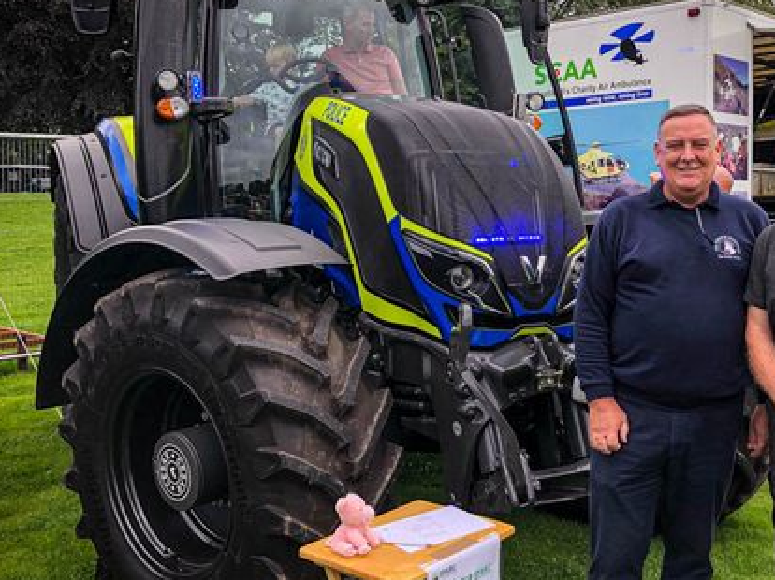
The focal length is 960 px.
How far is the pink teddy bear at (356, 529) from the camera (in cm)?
265.0
